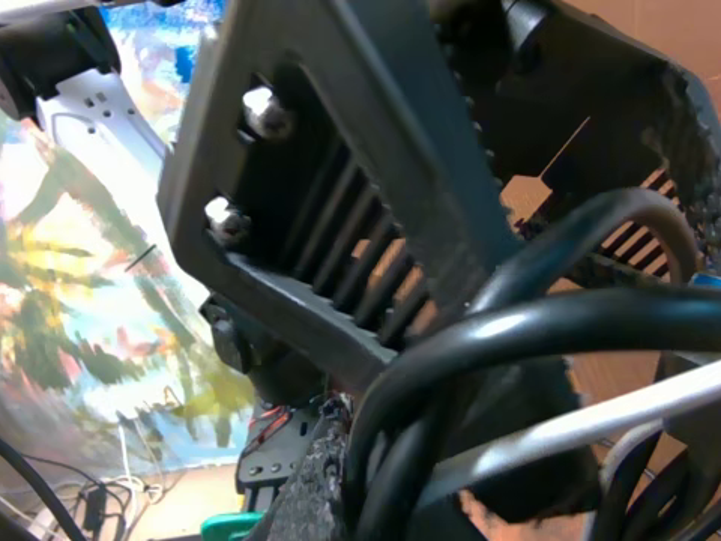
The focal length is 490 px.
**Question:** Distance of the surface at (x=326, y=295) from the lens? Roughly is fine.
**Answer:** The range from the camera to the surface at (x=326, y=295) is 0.08 meters.

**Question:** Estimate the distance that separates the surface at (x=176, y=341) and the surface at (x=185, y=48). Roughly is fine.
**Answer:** The segment joining the surface at (x=176, y=341) and the surface at (x=185, y=48) has a length of 0.71 meters.

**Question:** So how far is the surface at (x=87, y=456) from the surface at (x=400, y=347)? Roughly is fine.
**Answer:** The estimated distance from the surface at (x=400, y=347) to the surface at (x=87, y=456) is 1.75 meters.

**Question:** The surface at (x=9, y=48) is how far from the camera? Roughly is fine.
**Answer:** The surface at (x=9, y=48) has a depth from the camera of 0.33 meters.

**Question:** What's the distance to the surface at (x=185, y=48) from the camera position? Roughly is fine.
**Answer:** Relative to the camera, the surface at (x=185, y=48) sits at a depth of 0.85 meters.

